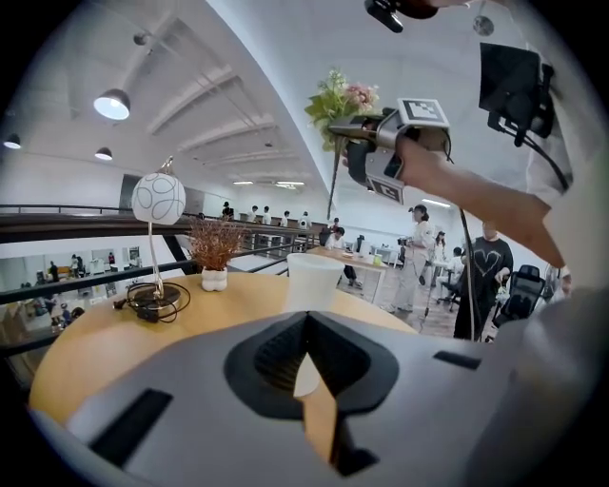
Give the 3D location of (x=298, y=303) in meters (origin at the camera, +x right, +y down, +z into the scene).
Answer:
(-0.009, 0.075, 0.170)

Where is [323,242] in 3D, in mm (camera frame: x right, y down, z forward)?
(348, -37, 2823)

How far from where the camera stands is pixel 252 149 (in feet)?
12.533

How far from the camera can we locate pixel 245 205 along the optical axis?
18.307ft

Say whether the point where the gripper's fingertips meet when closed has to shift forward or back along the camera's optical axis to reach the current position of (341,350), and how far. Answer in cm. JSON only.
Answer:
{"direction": "back", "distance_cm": 4.3}

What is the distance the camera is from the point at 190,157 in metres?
3.891

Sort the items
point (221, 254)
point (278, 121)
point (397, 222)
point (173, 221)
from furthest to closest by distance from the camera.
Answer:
point (397, 222) > point (278, 121) > point (221, 254) > point (173, 221)

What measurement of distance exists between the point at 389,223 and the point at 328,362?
601.7cm

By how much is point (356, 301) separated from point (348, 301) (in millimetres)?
33

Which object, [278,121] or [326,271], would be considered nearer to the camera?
[326,271]

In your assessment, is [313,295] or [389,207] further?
[389,207]

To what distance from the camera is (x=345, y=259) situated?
1612 millimetres

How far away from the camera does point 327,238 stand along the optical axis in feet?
9.245

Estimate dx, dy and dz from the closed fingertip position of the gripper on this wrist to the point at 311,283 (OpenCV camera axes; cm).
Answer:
(-0.1, -0.7, 5.4)

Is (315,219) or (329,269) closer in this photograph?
(329,269)

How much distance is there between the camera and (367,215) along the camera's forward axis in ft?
17.046

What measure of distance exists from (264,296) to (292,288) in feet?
1.225

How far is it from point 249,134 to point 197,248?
4.073 m

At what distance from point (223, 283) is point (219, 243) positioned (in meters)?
0.147

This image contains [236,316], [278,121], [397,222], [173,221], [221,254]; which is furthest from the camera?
[397,222]

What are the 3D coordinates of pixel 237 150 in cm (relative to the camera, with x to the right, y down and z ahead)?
(-219.3, -301.3, 389.6)

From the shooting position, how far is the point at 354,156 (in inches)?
8.30

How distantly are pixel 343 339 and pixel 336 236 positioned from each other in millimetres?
2784

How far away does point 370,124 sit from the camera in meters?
0.171

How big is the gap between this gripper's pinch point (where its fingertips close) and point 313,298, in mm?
58

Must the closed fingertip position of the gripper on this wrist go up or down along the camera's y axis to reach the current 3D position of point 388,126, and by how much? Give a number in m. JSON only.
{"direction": "up", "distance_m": 0.218}

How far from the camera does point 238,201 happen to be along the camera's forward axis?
18.375ft
